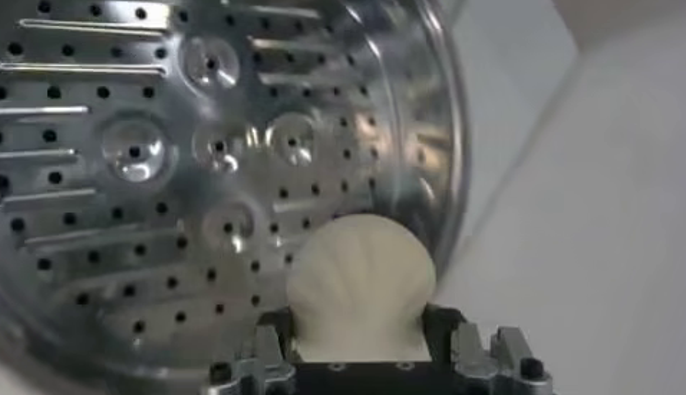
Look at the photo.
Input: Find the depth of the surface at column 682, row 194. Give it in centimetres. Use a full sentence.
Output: From the viewpoint of this photo, the surface at column 682, row 194 is 47.4 centimetres away.
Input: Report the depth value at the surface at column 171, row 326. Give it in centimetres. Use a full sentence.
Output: The distance between the lens and the surface at column 171, row 326 is 28.4 centimetres.
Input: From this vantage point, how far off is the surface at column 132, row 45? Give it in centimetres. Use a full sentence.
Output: The surface at column 132, row 45 lies at roughly 27.6 centimetres from the camera.
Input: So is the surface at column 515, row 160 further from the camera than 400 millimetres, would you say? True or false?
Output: true
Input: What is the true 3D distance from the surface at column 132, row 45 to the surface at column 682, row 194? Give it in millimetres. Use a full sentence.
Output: The vector from the surface at column 132, row 45 to the surface at column 682, row 194 has a length of 512 millimetres.
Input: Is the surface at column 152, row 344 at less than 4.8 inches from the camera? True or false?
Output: false
